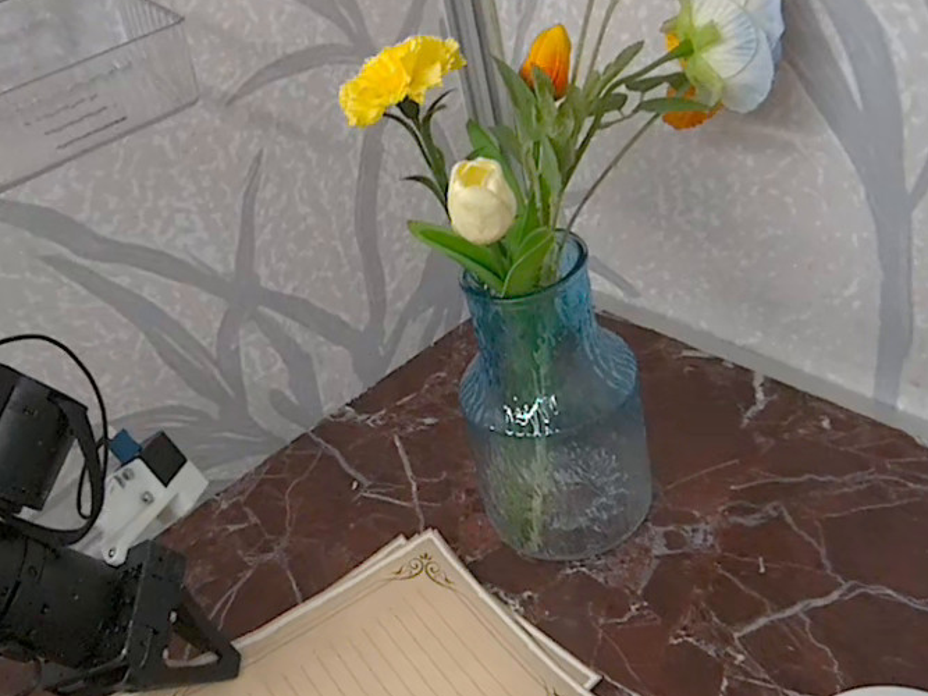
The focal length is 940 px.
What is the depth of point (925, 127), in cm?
59.7
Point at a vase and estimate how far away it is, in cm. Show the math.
Pixel: (548, 389)
Endpoints: (528, 294), (586, 556)
Size in the image = sqrt((586 - 528)**2 + (556 - 294)**2) = 268 px
True size ~ 18.5 cm
Distance = focal length * true size / size in the image = 940 * 18.5 / 268 = 64.9 cm
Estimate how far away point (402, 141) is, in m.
0.887
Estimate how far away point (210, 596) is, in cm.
72.8
